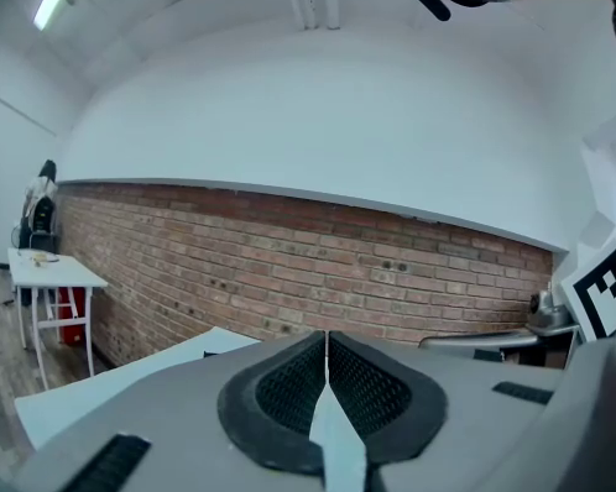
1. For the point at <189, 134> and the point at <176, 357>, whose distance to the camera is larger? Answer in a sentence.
It's the point at <189, 134>.
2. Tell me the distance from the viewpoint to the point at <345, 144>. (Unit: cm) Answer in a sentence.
It's about 70.4cm away.
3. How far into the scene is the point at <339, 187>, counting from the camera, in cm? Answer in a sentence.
I'd say 68.7cm.
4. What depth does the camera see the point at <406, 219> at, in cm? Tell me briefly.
Depth: 76.6cm.
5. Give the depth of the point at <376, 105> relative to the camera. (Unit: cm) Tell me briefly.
Somewhere near 70.5cm.
